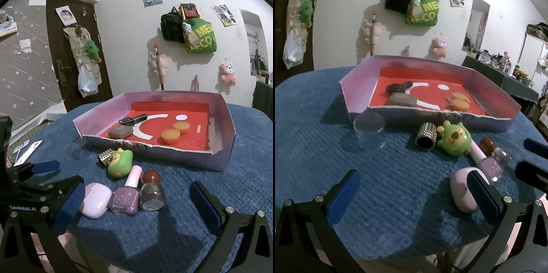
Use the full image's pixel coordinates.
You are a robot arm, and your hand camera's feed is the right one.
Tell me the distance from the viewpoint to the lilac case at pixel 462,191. 112 millimetres
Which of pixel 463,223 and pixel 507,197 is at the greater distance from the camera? Pixel 463,223
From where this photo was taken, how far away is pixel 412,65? 321 millimetres
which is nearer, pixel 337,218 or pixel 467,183 Pixel 337,218
